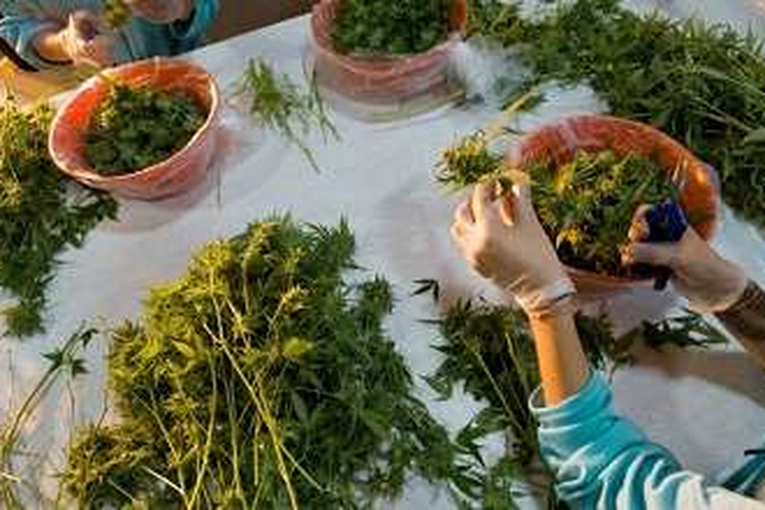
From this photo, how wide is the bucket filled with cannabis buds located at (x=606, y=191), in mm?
280 mm.
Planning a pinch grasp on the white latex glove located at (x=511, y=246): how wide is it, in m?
0.095 m.
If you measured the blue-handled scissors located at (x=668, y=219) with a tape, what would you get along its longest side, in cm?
16.0 cm.
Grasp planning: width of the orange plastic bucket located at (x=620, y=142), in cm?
28.9 cm.
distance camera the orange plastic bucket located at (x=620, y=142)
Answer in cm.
95.4 cm.
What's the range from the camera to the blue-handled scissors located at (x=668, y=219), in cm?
81.2 cm.
